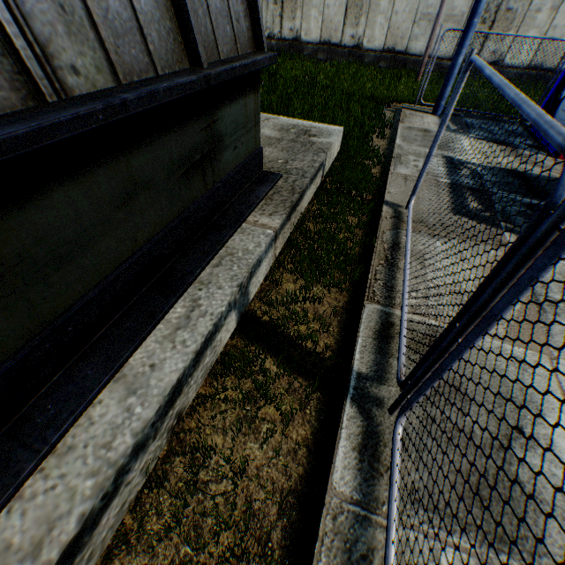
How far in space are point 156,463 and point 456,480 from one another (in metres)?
2.28

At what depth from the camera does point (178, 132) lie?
8.32 ft

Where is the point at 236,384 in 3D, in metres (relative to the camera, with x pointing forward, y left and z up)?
(2.78, 0.46, -1.00)

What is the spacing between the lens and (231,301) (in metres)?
2.71

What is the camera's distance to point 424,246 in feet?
14.0

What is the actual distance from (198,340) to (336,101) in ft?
33.5

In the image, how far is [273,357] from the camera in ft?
9.86

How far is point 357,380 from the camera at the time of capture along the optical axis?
2.69 metres

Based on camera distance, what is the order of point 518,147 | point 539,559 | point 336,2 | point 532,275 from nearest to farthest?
point 532,275 < point 539,559 < point 518,147 < point 336,2

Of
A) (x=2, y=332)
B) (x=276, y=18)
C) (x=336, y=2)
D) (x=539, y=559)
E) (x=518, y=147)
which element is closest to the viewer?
(x=2, y=332)

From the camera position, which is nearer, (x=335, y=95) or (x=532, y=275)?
(x=532, y=275)

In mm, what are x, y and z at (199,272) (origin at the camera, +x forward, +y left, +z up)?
(2832, 827, 102)

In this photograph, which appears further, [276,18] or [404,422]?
[276,18]

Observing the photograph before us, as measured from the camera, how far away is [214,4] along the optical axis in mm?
2695

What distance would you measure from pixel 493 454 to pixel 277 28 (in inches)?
871

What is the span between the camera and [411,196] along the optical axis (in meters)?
4.76

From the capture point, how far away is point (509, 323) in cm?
331

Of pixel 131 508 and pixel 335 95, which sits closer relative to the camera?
pixel 131 508

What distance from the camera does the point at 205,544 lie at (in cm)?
178

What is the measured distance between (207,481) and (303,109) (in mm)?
9121

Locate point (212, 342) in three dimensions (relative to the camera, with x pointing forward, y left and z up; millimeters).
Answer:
(2529, 628, -534)

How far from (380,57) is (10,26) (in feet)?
65.7

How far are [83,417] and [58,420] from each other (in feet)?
0.42
